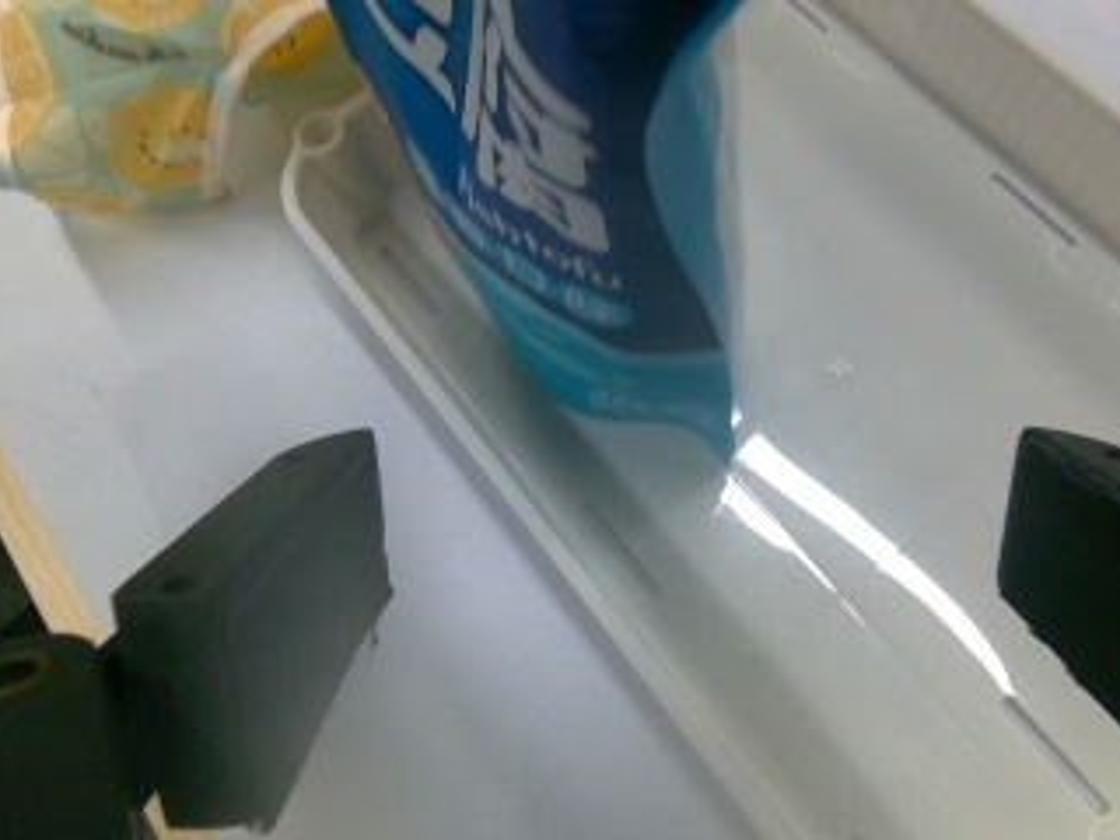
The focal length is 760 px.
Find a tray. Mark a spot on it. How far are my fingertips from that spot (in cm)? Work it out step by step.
Where the fingertips would meet: at (685, 463), depth ≈ 11.2 cm
Tray: at (957, 323), depth ≈ 24.0 cm
Forward = object depth - fingertip depth = 24.0 - 11.2 = 12.8 cm
Right of the fingertips ≈ 9.6 cm
Down from the fingertips ≈ -3.7 cm
Straight-line distance = sqrt(forward^2 + right^2 + down^2) = sqrt(12.8^2 + 9.6^2 + (-3.7)^2) = 16.4 cm
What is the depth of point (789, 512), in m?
0.227
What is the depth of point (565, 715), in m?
0.217
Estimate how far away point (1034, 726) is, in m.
0.205
